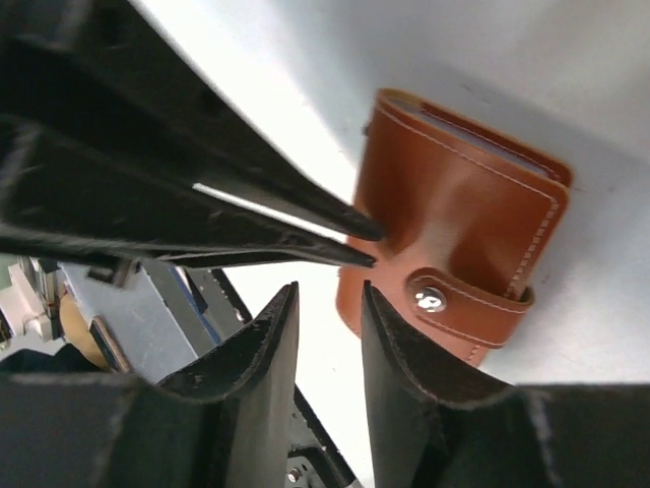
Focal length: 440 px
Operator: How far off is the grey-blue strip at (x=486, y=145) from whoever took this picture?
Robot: That's 0.140 m.
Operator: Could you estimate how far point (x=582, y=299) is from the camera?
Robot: I'd estimate 0.144 m.
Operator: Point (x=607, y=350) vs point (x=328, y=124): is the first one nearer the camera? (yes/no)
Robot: yes
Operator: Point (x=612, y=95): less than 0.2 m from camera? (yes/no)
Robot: yes
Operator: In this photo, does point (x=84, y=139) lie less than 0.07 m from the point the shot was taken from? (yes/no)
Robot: no
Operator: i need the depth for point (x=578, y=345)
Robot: Estimated at 0.151 m.
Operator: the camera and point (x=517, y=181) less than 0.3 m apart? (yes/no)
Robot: yes
